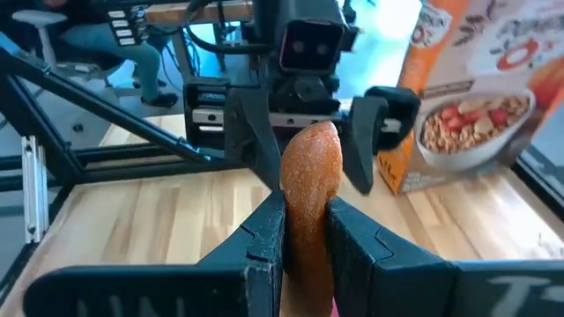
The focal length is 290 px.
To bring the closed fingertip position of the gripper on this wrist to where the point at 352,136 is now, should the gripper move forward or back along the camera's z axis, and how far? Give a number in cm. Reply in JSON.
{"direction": "forward", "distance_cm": 8.6}

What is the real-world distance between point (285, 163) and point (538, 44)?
1.134ft

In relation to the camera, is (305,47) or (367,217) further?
(305,47)

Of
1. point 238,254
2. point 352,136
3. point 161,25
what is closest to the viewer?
point 238,254

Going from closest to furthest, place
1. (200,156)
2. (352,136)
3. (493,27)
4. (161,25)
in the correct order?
(352,136) < (493,27) < (200,156) < (161,25)

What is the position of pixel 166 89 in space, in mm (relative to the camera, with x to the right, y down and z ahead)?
(-751, -450, 1904)

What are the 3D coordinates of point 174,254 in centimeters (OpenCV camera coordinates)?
(-14.0, 13.0, 38.2)

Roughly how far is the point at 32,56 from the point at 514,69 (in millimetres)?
576

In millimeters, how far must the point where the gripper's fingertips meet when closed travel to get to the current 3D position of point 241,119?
99

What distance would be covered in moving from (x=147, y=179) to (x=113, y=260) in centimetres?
14.9

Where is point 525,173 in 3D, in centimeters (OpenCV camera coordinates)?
(37.7, 2.4, 43.7)

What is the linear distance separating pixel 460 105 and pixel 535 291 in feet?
1.228

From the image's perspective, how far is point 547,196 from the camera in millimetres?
408

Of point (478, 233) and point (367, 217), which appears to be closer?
point (367, 217)

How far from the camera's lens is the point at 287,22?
194 mm

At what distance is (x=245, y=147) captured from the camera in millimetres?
202

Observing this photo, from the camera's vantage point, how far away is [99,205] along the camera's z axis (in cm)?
45.4

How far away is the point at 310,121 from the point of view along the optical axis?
0.225 meters

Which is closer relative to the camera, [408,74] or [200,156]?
[408,74]

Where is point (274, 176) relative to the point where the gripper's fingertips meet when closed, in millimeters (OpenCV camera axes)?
(-13, -8, 51)

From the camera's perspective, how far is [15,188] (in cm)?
49.0

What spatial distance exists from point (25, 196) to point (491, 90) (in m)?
0.637

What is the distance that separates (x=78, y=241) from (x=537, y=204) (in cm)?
65.3

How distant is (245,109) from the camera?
186mm

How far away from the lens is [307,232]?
0.300 ft

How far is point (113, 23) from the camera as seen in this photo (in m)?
1.424

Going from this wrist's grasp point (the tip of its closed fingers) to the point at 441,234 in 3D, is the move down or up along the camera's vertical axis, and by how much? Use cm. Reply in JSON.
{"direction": "down", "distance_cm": 8.5}
